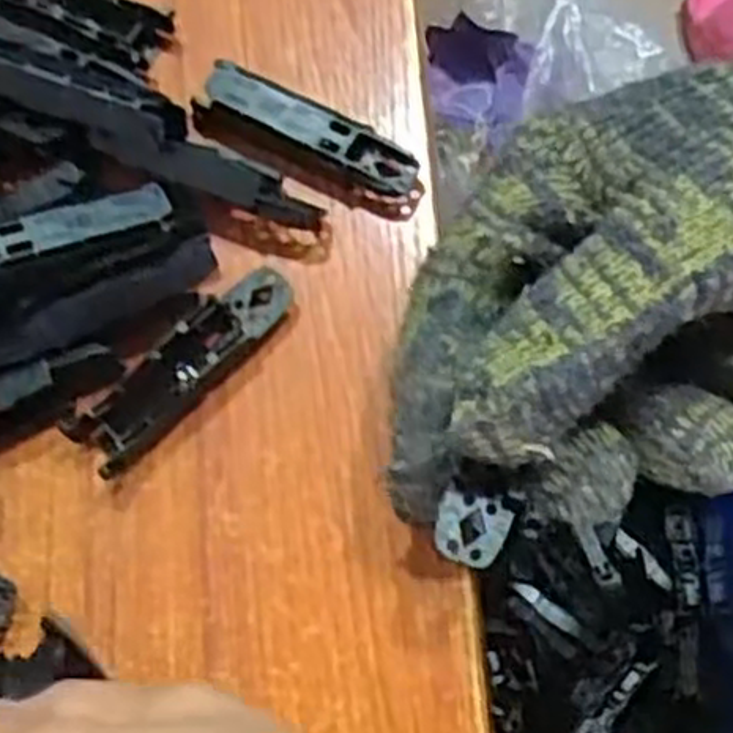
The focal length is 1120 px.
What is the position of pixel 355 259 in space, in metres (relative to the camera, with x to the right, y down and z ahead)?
(-0.003, -0.028, 0.292)

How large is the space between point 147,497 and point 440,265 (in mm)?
96

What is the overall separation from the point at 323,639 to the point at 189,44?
0.167 meters

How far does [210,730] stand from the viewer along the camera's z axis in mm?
201

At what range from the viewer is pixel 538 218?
242mm

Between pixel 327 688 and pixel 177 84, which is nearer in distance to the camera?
pixel 327 688

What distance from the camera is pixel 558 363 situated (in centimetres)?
22.5

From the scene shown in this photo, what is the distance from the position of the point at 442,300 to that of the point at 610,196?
42mm

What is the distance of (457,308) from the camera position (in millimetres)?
246

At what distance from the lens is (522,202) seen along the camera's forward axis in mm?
241

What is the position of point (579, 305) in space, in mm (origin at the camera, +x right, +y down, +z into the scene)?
(43, -12, 225)

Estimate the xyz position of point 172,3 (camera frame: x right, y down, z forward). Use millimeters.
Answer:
(-55, -102, 321)

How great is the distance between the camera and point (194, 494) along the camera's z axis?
0.916 feet

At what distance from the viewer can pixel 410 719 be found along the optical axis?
255 millimetres

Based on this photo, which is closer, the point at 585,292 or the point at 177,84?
the point at 585,292

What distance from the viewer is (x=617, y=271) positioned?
224mm

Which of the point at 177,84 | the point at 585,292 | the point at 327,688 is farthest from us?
the point at 177,84

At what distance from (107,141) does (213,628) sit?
0.127m

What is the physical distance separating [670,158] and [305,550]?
4.89 inches

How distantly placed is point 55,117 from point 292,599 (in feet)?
0.450

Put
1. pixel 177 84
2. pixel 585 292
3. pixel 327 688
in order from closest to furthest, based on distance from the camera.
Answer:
pixel 585 292 → pixel 327 688 → pixel 177 84

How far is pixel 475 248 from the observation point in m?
0.243
